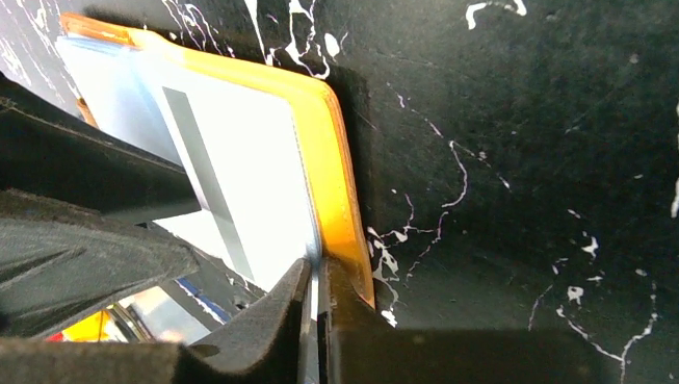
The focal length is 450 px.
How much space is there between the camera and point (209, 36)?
0.434ft

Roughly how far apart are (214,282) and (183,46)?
18.3 centimetres

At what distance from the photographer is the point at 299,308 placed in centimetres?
11.0

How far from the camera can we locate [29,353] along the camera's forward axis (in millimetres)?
33

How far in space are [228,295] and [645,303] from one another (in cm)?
24.4

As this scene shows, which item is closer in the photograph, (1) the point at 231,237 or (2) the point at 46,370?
(2) the point at 46,370

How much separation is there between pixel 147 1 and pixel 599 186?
0.14m

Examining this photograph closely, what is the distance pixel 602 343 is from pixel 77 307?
0.503 feet

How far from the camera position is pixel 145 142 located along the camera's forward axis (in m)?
0.19

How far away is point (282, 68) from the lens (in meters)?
0.12

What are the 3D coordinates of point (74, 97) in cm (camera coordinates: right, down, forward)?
(-15.9, -5.7, 27.0)

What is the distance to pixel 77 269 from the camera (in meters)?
0.14

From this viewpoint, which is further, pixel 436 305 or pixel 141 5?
pixel 141 5

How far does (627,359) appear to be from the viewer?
0.09 meters

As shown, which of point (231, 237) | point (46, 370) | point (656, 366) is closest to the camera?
point (46, 370)

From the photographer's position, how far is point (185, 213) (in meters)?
0.18

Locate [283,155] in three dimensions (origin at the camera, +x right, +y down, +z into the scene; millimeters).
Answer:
(-15, -10, 122)

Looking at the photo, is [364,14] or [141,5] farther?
[141,5]

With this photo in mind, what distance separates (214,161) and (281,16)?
61mm

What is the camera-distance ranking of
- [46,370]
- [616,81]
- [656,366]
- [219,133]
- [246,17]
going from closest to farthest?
[46,370] → [616,81] → [656,366] → [246,17] → [219,133]

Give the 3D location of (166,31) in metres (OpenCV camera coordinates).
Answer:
(-0.056, -0.052, 0.148)

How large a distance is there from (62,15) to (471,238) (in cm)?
19.4

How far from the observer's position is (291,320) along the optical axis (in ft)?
0.32
